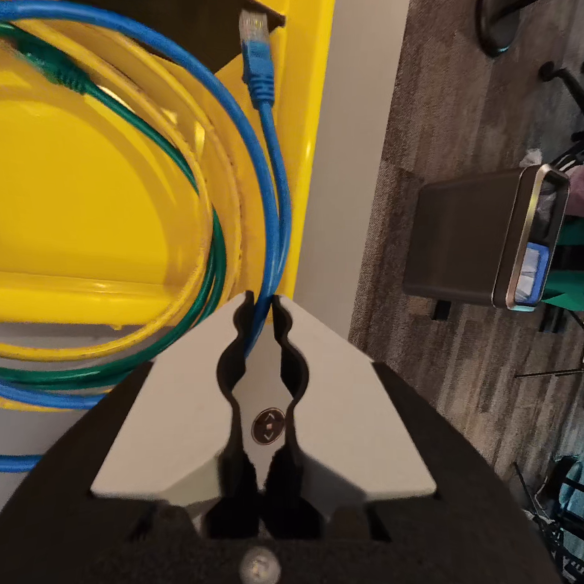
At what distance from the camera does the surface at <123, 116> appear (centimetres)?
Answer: Estimated at 18.2 centimetres.
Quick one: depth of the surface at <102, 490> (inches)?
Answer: Approximately 2.2 inches.
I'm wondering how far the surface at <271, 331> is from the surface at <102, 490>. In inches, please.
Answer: Approximately 8.9 inches.
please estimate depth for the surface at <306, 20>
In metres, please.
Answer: Roughly 0.167 metres from the viewpoint.
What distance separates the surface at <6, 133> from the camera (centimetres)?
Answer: Roughly 17.5 centimetres.
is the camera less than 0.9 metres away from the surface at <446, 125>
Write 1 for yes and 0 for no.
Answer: 0
